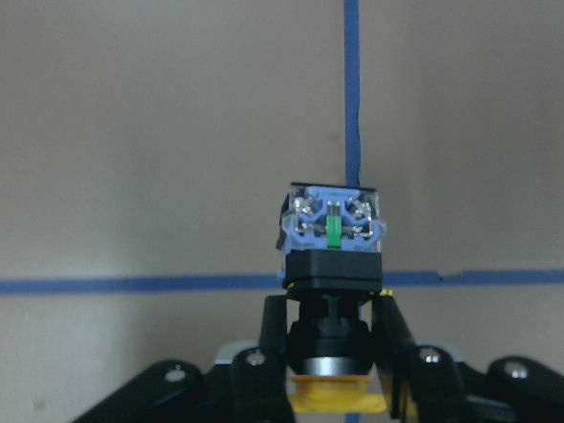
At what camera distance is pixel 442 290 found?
0.943ft

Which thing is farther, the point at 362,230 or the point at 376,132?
the point at 376,132

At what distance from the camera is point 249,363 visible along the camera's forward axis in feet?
0.360

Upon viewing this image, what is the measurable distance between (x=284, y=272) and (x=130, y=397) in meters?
0.077

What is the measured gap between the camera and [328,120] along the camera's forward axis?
0.921 feet

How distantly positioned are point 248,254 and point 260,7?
0.153 metres

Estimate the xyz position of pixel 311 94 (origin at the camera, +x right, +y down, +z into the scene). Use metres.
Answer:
(0.018, -0.073, 0.280)

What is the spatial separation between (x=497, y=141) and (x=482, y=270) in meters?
0.085

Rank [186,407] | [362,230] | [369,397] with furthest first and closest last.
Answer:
1. [362,230]
2. [369,397]
3. [186,407]

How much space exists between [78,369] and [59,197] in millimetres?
106

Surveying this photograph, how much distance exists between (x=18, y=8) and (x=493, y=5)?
0.959ft

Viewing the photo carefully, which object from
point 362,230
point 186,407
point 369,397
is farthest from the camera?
point 362,230

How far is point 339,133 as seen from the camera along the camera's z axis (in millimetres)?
281

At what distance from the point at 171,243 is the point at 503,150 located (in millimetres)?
220

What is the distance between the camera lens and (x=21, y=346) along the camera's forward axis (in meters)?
0.275

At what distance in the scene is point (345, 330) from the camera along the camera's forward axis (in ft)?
0.456

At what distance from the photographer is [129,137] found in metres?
0.275

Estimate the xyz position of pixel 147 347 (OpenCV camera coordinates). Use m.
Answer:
(-0.083, 0.084, 0.279)

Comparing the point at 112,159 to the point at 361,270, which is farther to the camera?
the point at 112,159

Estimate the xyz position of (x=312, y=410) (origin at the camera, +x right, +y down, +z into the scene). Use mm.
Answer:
(9, 60, 135)

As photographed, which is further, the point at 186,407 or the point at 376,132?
the point at 376,132

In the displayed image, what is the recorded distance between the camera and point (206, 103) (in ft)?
0.907

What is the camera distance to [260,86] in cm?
27.8
